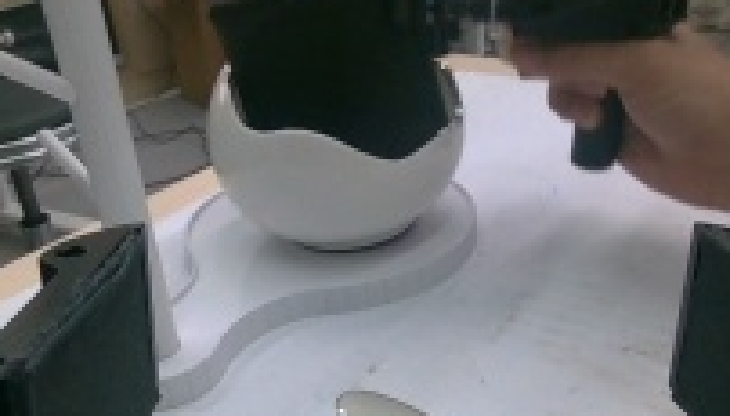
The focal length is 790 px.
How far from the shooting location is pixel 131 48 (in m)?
2.827

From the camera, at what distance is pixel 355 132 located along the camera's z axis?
14.94 inches

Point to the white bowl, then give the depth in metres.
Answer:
(341, 186), 0.371 metres

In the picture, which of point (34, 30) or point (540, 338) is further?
point (34, 30)

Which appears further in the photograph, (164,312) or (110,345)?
(164,312)

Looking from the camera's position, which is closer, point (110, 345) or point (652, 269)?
point (110, 345)

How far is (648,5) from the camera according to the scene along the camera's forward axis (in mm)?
344

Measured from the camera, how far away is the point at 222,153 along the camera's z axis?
0.395 metres

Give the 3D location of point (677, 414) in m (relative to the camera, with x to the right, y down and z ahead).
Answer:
(0.123, 0.081, 0.304)

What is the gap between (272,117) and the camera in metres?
0.379

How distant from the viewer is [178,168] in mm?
2344

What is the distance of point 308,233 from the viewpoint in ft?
1.288

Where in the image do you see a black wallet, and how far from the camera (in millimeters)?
(330, 52), 365 millimeters

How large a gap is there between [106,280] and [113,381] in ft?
0.038

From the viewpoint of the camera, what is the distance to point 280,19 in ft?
1.182

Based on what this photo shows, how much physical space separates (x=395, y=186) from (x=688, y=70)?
0.139 meters

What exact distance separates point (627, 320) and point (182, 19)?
2.557 m

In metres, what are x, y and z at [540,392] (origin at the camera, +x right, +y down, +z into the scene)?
(0.072, 0.077, 0.322)

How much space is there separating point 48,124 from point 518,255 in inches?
36.32
